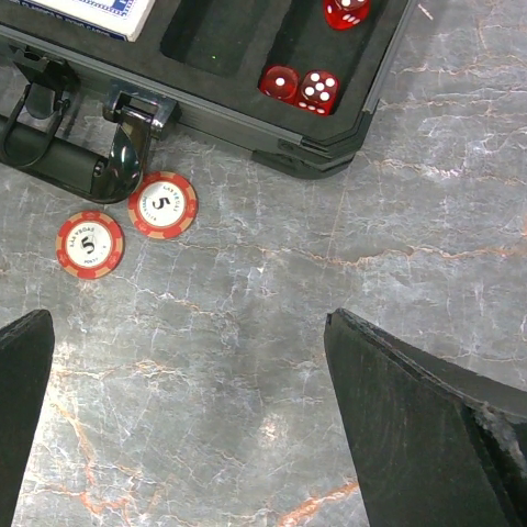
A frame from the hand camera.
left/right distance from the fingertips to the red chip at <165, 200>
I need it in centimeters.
left 1.4 centimeters
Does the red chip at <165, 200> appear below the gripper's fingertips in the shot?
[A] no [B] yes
A
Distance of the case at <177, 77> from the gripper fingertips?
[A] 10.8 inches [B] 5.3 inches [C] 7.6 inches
B
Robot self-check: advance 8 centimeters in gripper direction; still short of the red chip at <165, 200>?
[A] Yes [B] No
A
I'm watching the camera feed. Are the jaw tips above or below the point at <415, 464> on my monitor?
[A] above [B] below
A
